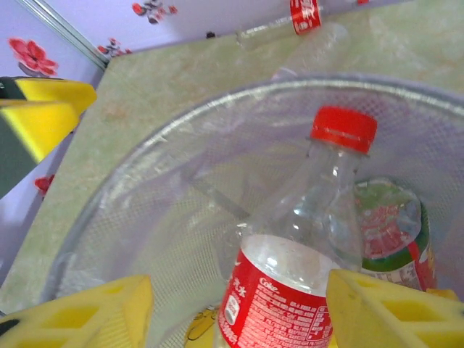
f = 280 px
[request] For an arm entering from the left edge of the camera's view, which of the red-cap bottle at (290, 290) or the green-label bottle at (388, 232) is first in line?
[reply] the red-cap bottle
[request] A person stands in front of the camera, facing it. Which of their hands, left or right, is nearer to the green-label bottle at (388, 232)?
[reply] left
